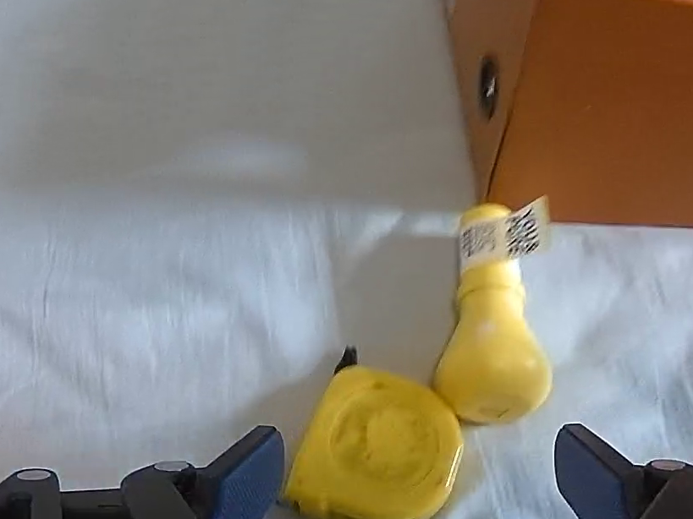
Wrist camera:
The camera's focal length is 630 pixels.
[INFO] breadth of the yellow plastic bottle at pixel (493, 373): 3.3 cm.
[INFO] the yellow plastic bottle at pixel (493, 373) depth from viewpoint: 20.4 cm.
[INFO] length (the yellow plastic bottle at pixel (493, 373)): 5.7 cm.
